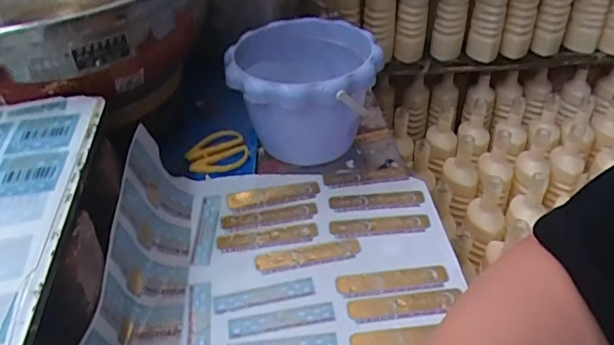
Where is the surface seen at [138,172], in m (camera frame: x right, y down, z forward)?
(-0.144, 0.000, 0.452)

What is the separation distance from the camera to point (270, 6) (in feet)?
2.17

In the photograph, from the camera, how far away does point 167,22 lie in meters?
0.44

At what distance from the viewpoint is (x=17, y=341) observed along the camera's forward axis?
26.5 centimetres

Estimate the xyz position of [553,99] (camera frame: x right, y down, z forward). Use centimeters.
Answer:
(57.1, -17.1, 121.2)

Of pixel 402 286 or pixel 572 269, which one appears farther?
pixel 402 286

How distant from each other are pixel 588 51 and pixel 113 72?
4.188 feet

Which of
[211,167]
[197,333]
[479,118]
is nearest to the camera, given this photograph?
[197,333]

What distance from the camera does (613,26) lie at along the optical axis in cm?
127.6

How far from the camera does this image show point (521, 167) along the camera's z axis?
110.1 cm

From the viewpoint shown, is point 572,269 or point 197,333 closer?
point 572,269

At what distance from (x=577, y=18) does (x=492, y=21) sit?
0.25 m

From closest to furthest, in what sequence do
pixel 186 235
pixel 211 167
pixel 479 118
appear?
pixel 186 235 → pixel 211 167 → pixel 479 118

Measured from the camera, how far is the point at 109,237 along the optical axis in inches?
15.28

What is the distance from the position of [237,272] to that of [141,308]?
3.21 inches

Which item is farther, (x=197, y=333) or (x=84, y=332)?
(x=197, y=333)

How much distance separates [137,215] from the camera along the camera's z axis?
0.44 m

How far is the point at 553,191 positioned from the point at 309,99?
0.82 m

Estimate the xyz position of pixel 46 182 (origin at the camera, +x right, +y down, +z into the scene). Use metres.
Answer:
(-0.172, 0.007, 0.349)

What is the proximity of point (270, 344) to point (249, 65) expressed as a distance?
33.1 centimetres

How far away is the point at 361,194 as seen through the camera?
51.7 cm

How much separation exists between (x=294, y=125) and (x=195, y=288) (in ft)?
0.57

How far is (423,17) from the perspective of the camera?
3.849ft
